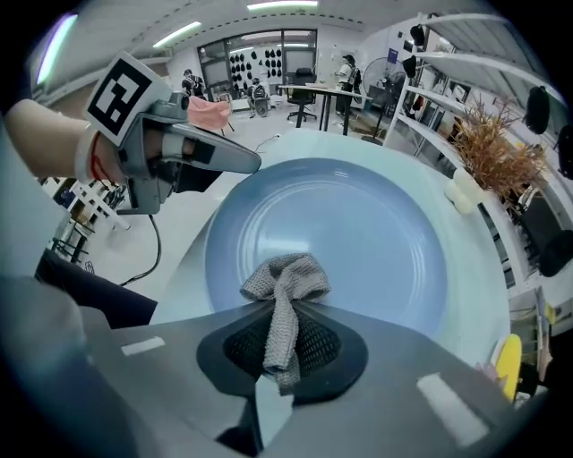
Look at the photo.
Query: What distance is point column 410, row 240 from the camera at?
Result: approximately 14 centimeters
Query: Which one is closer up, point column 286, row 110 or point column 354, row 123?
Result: point column 354, row 123
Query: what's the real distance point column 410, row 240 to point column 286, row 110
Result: approximately 437 centimeters
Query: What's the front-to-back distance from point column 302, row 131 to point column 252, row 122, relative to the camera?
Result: approximately 214 centimeters
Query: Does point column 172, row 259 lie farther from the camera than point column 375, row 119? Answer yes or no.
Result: no
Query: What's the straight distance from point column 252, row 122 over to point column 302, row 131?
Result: approximately 313 centimeters
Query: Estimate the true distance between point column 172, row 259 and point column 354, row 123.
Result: approximately 356 centimeters
